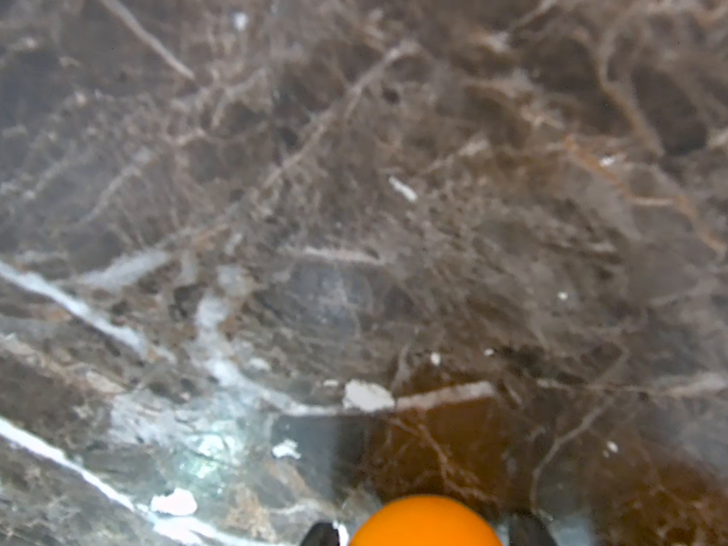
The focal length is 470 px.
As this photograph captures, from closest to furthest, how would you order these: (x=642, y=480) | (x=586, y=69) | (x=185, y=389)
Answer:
(x=586, y=69), (x=642, y=480), (x=185, y=389)

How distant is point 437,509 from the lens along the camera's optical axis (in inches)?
3.28

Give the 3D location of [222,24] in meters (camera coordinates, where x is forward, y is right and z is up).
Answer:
(0.071, -0.020, 0.033)

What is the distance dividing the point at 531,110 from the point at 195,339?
72mm

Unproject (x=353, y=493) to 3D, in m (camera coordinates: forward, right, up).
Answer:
(0.100, -0.001, -0.044)

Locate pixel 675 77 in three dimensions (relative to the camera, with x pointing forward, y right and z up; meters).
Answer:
(0.057, 0.041, 0.024)

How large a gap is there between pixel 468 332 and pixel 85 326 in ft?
0.250

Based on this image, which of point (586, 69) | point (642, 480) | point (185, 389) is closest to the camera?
point (586, 69)

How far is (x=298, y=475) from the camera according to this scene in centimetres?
10.2

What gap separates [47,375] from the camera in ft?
0.360

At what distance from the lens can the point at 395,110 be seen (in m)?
0.069

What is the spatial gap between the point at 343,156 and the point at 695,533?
0.092m

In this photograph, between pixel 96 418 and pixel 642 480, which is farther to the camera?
pixel 96 418

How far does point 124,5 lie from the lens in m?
0.075

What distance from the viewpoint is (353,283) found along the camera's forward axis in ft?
0.267

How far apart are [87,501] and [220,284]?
74 millimetres

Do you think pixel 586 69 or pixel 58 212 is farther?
pixel 58 212

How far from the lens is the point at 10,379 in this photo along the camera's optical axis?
11.3 centimetres

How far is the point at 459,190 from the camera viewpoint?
0.070 meters

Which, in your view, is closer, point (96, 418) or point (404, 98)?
point (404, 98)

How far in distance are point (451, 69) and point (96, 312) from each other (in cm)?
8.0

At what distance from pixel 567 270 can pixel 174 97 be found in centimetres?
6.6

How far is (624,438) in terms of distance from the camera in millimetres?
78
